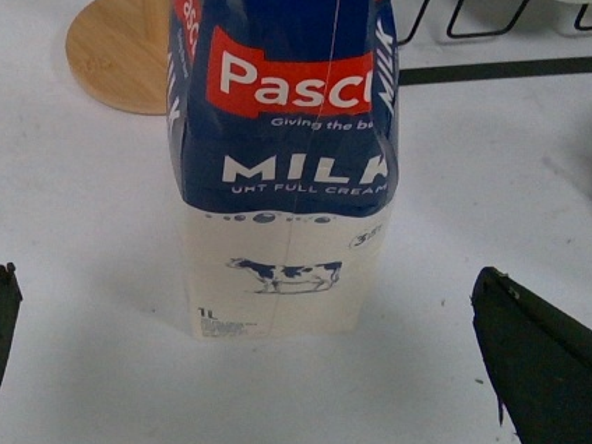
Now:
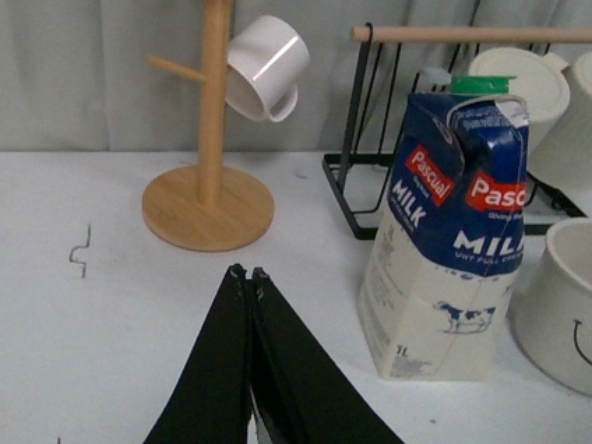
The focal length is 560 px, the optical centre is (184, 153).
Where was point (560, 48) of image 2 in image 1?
out of view
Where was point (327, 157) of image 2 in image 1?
out of view
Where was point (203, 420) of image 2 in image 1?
on the gripper
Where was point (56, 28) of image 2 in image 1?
out of view
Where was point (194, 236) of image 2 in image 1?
[137, 94]
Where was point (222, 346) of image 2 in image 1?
on the gripper
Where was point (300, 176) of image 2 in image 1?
out of view
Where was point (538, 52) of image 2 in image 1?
out of view
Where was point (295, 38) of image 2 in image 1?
out of view
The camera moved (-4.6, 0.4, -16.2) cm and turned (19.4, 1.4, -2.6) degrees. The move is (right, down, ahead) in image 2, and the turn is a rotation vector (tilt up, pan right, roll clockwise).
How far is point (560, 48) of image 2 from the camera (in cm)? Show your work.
Same point in image 1: out of view, so can't triangulate
Estimated depth ≈ 49.5 cm
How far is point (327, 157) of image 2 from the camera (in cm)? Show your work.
Same point in image 1: out of view, so can't triangulate
Estimated depth ≈ 61.5 cm
